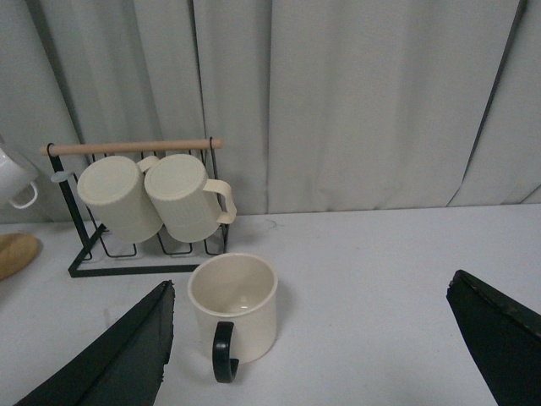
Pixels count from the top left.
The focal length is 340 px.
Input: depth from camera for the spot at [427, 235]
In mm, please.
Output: It's about 557 mm away.
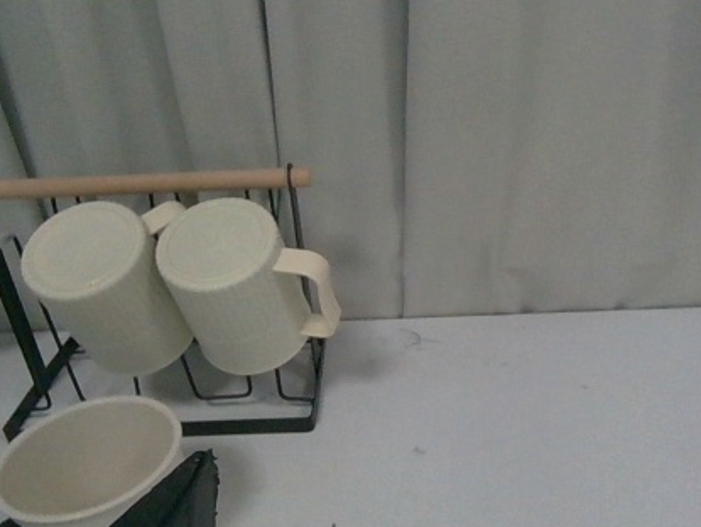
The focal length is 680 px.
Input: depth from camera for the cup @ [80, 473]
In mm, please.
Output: It's about 402 mm away.
